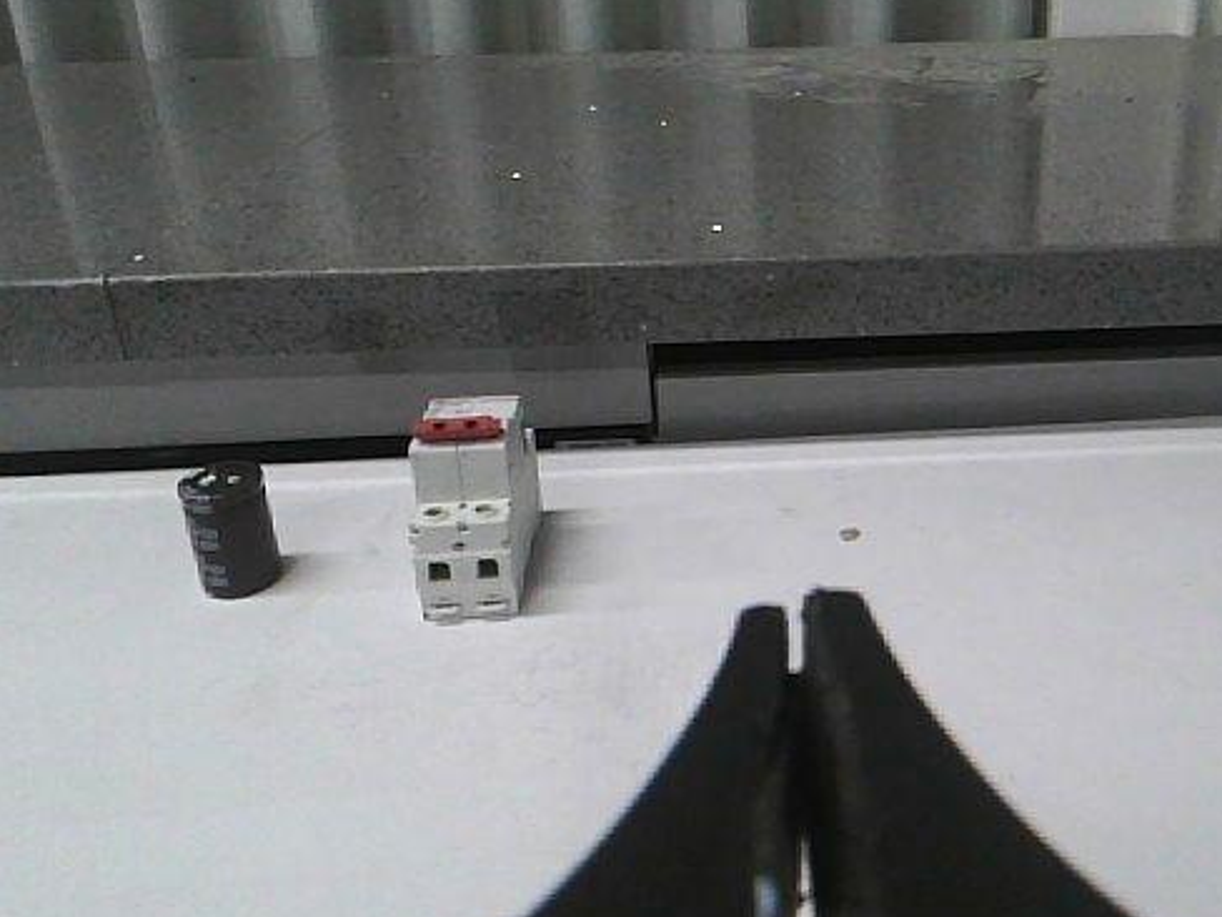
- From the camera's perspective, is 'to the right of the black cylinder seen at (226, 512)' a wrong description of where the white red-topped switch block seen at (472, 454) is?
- No
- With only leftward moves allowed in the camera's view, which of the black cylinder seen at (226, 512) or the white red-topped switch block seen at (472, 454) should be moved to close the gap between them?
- The white red-topped switch block
